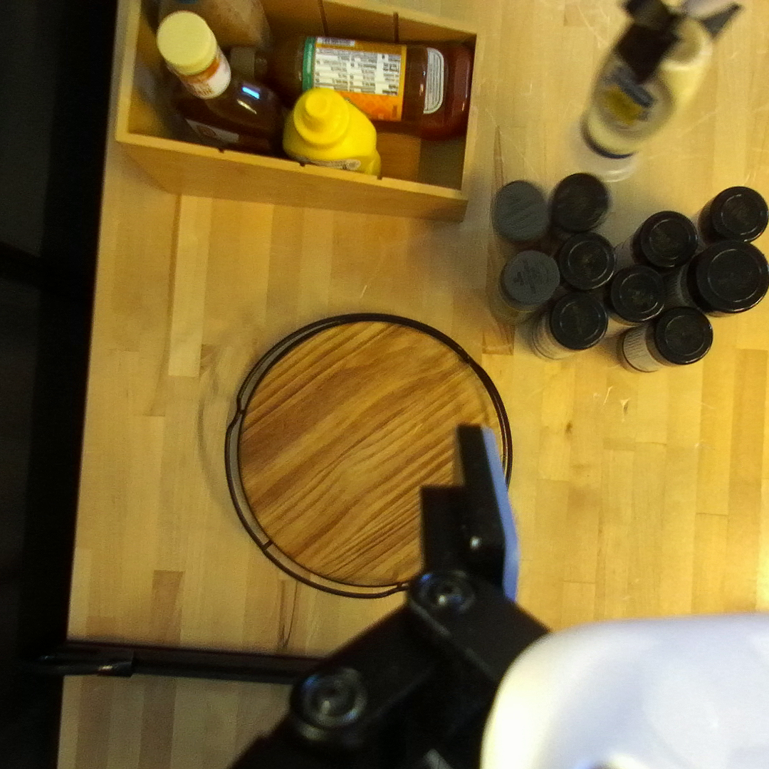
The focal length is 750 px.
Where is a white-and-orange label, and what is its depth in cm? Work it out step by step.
Position in the image: (355, 71)
Edge pixels: (301, 73), (403, 83)
Size in the image = √((403 − 301)² + (83 − 73)²) = 102 px
True size ≈ 7.9 cm
Distance = focal length × true size ÷ size in the image = 750 × 7.9 ÷ 102 = 58.1 cm
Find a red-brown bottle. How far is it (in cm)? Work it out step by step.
Position in the image: (434, 89)
Edge pixels: (273, 83), (471, 92)
Size in the image = √((471 − 273)² + (92 − 83)²) = 198 px
True size ≈ 16.3 cm
Distance = focal length × true size ÷ size in the image = 750 × 16.3 ÷ 198 = 61.7 cm
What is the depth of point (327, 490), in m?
0.646
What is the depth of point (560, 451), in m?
0.667
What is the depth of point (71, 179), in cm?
93.5
